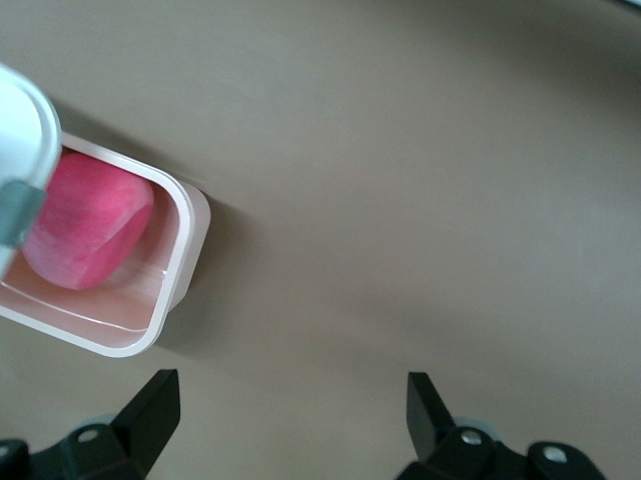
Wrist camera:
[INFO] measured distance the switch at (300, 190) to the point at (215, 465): switch not found
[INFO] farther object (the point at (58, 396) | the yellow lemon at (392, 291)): no yellow lemon in view
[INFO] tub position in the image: (185, 235)
